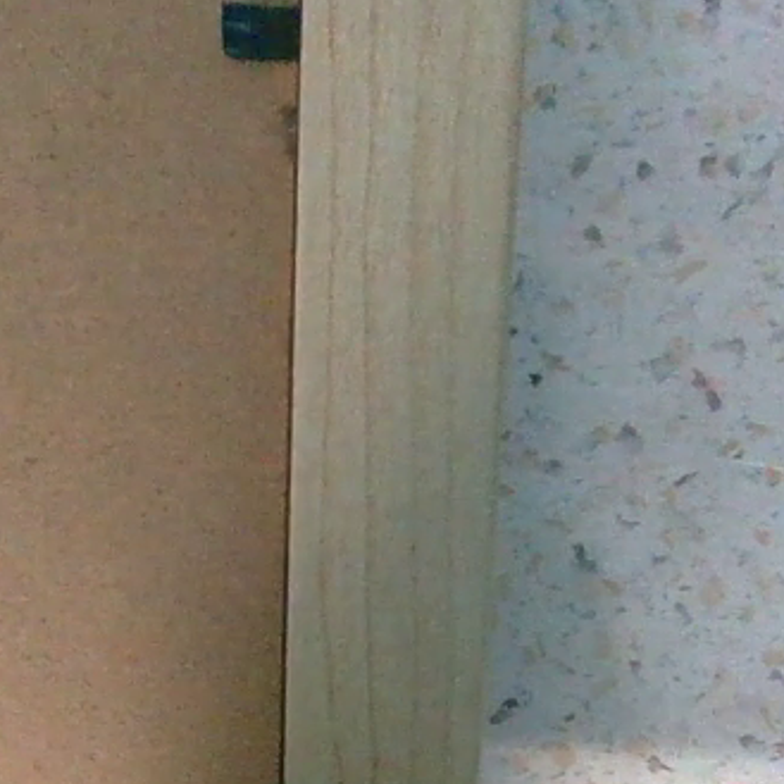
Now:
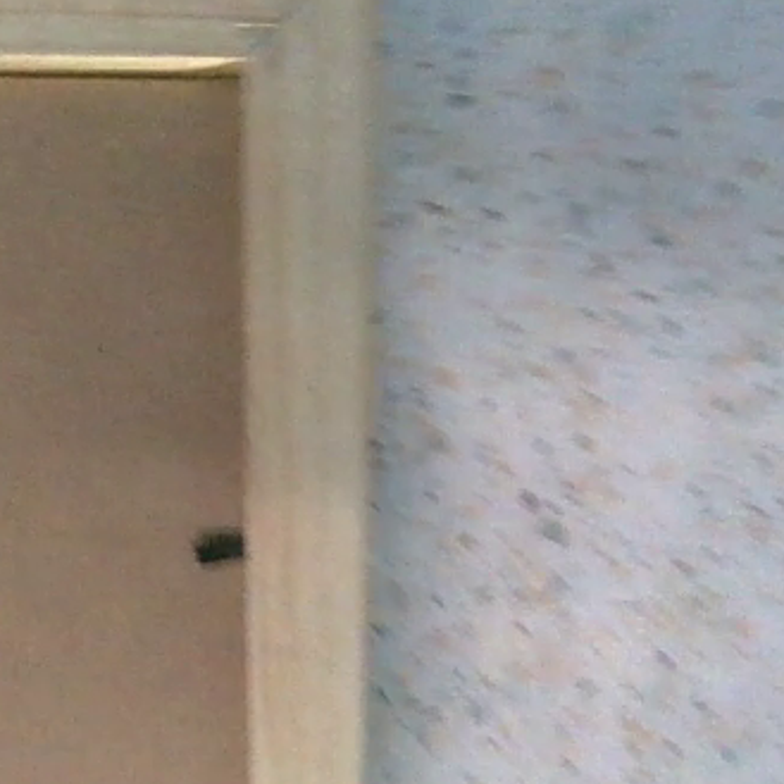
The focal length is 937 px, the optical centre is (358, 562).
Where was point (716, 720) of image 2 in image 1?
out of view
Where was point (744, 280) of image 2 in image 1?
out of view
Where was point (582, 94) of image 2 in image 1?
out of view
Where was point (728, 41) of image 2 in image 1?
out of view
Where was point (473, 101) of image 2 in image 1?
out of view
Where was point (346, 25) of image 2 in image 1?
out of view
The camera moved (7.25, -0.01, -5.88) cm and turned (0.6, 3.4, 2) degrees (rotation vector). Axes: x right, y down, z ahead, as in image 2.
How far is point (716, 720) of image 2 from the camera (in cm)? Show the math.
Match in image 1: out of view, so can't triangulate
Depth by eye ≈ 17.2 cm
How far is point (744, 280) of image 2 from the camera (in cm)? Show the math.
Match in image 1: out of view, so can't triangulate
Depth by eye ≈ 15.7 cm
